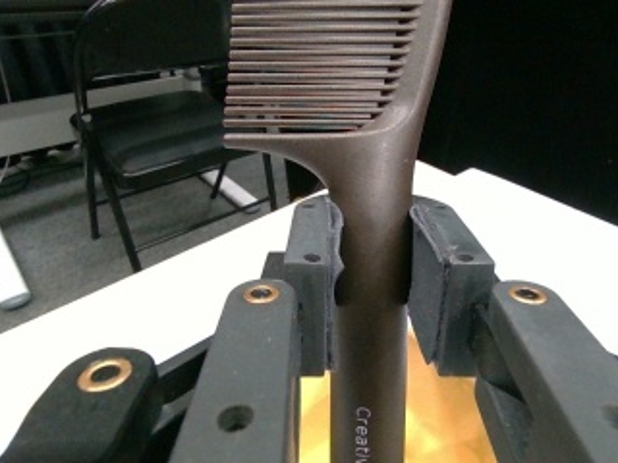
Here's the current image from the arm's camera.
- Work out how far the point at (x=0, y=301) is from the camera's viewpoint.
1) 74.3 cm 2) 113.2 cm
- 2
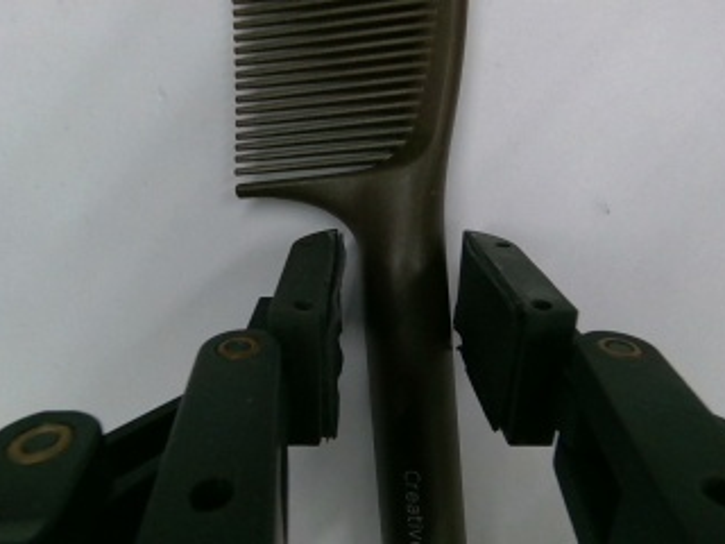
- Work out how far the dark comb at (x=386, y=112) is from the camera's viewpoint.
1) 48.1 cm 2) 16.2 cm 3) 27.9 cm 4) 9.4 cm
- 4
